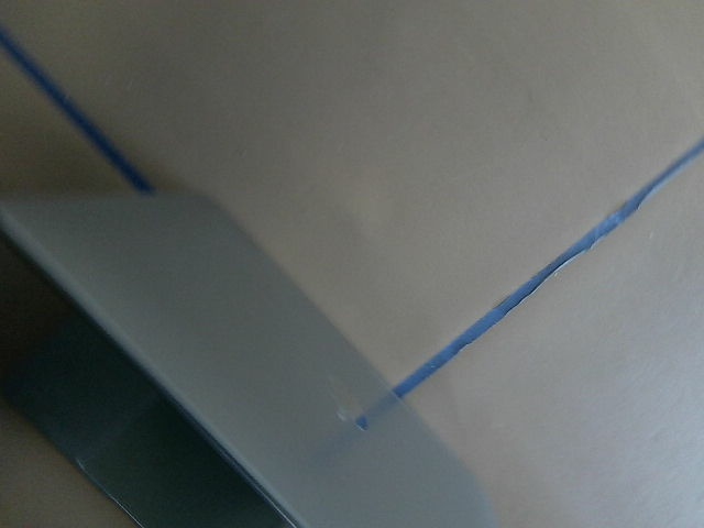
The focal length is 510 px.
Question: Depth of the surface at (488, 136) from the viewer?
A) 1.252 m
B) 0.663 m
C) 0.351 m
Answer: C

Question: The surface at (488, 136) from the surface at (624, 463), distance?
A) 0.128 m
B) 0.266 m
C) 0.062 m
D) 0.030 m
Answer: B

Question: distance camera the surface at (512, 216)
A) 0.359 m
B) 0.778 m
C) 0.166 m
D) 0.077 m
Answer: A

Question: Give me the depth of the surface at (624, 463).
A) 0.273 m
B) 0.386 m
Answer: B

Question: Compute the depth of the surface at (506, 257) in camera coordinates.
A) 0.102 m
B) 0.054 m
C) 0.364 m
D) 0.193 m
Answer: C

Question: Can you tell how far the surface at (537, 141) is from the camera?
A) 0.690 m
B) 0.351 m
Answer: B

